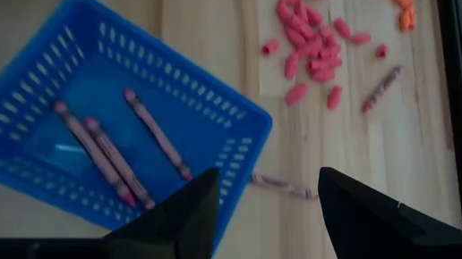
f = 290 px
From the fingertips, the distance to the blue tray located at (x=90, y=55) comes to 18 centimeters.
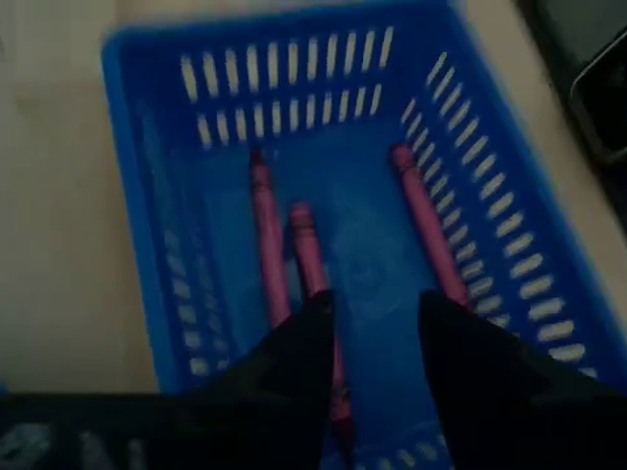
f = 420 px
From the fingertips, the distance to the red crayon located at (x=427, y=222) comes to 7 centimeters.
